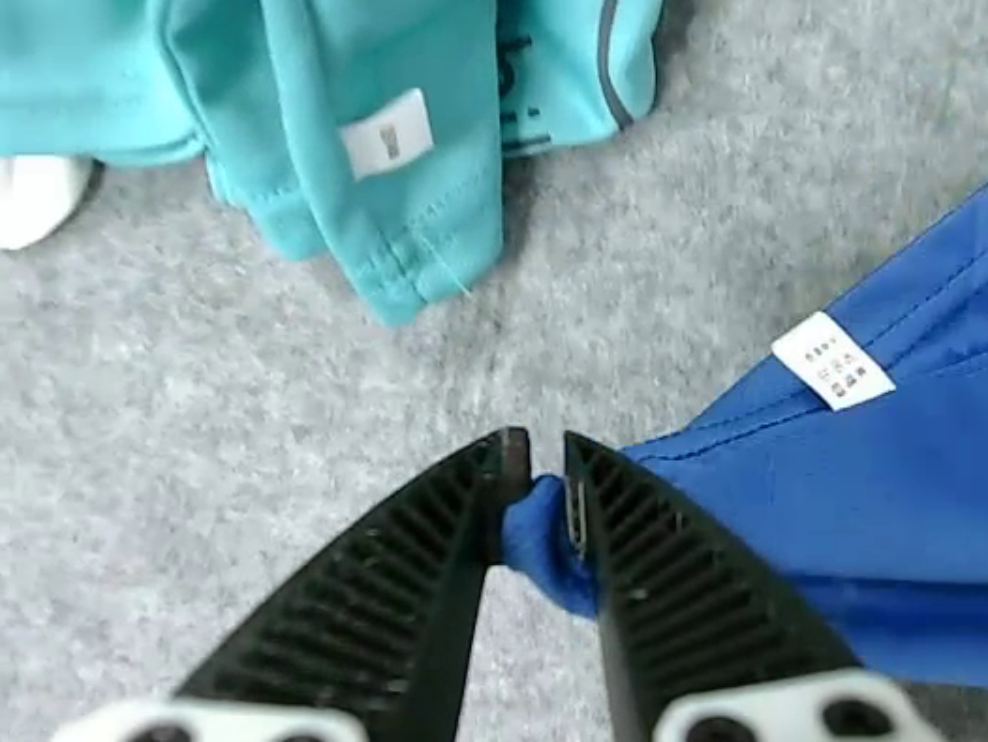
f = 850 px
Input: In the real world, how wide is the white tag at x=384, y=141? I need it in inches. Answer in JSON.
Output: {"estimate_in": 0.7}
Input: Please tell me the depth of the white tag at x=384, y=141 as seen from the camera. I need it in inches. Answer in JSON.
Output: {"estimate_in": 6.4}
